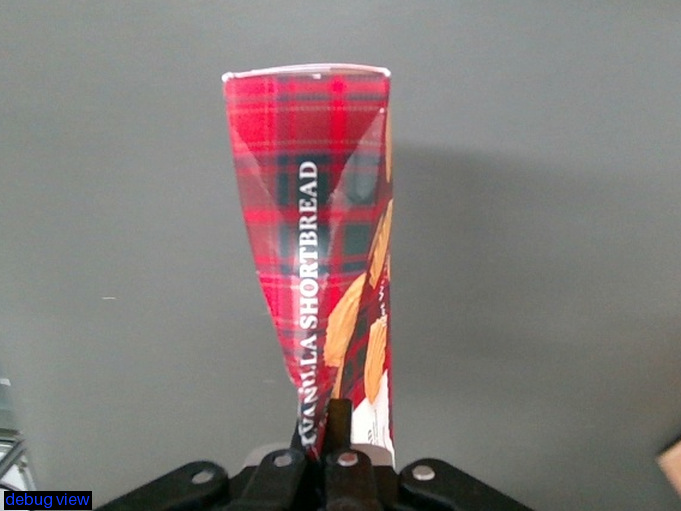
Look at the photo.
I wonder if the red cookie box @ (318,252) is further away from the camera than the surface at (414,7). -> no
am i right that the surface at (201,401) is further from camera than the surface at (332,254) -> yes
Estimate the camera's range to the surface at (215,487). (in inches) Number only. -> 4.2
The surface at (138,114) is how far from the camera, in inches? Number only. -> 20.3
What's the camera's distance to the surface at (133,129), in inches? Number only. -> 20.6
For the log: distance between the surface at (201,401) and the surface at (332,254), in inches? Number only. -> 25.2
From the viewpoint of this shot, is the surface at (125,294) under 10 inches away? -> no
